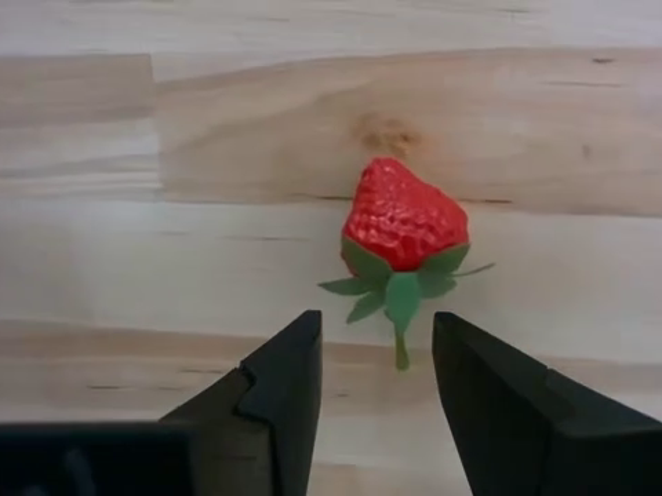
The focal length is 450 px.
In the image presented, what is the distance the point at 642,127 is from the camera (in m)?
0.135

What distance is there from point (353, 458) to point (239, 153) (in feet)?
0.396

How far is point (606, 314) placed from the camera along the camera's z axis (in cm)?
15.2

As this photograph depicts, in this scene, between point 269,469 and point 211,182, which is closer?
point 269,469

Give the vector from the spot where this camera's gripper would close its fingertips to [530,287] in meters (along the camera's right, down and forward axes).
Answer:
(0.056, -0.007, 0.040)

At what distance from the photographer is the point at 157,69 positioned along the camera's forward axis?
0.141m

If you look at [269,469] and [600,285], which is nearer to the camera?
[269,469]

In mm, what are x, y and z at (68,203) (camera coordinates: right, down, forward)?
(-90, -15, 154)

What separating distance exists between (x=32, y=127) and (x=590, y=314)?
19.9cm

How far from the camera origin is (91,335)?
0.543 feet

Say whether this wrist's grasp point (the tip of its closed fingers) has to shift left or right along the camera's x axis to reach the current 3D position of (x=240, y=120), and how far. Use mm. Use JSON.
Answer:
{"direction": "left", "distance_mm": 41}

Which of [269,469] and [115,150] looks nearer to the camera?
[269,469]

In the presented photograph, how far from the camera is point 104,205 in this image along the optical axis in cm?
15.4

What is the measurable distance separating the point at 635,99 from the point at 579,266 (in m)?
0.054

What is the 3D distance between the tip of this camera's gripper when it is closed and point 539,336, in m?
0.077

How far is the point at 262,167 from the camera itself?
14.8cm

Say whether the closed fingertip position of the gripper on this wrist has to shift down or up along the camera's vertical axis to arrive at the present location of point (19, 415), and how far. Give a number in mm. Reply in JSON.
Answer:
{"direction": "down", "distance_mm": 46}

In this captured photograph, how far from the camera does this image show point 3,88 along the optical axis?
0.472 feet

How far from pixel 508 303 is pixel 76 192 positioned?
152 millimetres

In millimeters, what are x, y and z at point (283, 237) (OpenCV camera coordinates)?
(-16, -4, 154)

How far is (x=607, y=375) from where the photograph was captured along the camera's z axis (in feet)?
0.517

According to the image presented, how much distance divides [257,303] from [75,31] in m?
0.104

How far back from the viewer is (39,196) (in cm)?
15.3

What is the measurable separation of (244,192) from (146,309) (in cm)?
5.7

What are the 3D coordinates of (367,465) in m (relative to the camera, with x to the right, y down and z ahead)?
(0.014, 0.084, 0.171)
